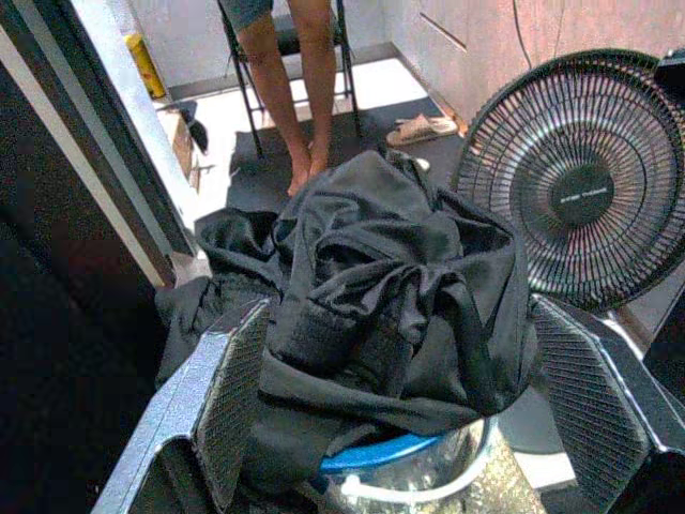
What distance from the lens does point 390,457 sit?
0.986 ft

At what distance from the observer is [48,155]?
0.324 metres

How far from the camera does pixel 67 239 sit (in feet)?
1.051

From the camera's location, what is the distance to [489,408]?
292mm

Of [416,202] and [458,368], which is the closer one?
[458,368]

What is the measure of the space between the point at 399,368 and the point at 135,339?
0.234 meters

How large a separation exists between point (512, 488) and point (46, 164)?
0.596 meters

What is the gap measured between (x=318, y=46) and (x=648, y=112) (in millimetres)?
992

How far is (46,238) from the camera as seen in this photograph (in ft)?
0.965

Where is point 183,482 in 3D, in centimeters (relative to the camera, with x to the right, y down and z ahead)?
(-2.7, 3.8, 7.3)

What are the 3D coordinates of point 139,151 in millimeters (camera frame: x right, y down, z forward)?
(-501, -259, 1055)

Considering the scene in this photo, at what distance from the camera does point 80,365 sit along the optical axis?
28.3cm

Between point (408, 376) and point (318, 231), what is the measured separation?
153 mm

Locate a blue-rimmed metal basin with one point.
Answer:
(412,471)

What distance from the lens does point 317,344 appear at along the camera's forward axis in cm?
32.1

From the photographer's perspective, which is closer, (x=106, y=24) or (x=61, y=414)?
(x=61, y=414)

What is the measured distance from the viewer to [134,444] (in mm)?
70
